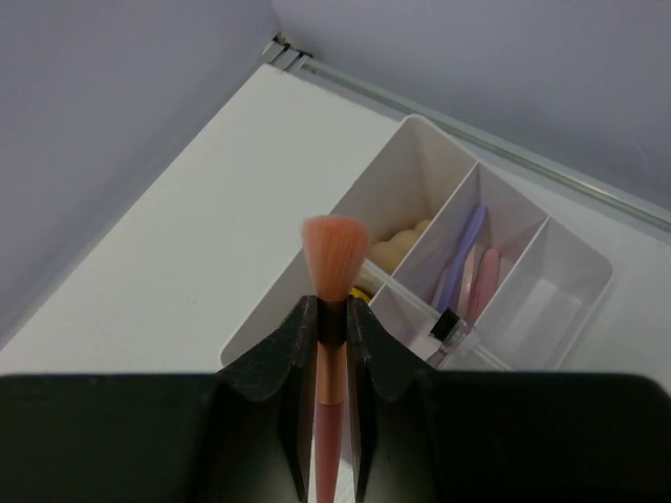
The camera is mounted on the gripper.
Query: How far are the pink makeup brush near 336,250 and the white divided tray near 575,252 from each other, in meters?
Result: About 0.199 m.
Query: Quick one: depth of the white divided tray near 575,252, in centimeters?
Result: Somewhere near 26.1 cm.
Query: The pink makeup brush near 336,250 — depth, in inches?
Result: I'd say 5.3 in.
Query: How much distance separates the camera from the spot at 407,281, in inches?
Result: Around 10.1 in.
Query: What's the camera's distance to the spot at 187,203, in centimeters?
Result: About 46.4 cm from the camera.
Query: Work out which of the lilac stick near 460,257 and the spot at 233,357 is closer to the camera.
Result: Closer: the spot at 233,357
